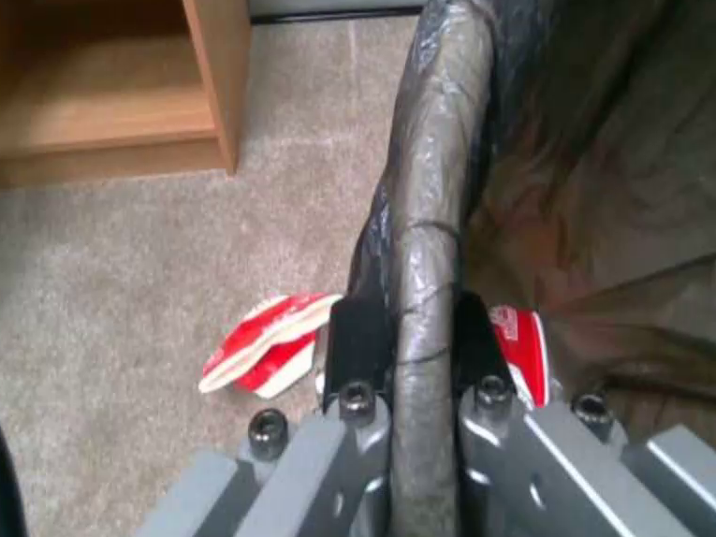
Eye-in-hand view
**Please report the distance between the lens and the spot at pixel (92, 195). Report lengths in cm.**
Approximately 69.9 centimetres.

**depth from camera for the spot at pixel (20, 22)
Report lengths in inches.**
Approximately 31.3 inches.

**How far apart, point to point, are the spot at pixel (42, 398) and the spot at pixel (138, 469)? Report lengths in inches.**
Approximately 6.0 inches.

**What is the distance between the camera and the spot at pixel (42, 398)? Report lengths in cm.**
Approximately 55.5 centimetres.

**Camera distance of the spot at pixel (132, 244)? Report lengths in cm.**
Approximately 65.6 centimetres.

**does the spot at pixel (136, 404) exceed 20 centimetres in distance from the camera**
Yep.

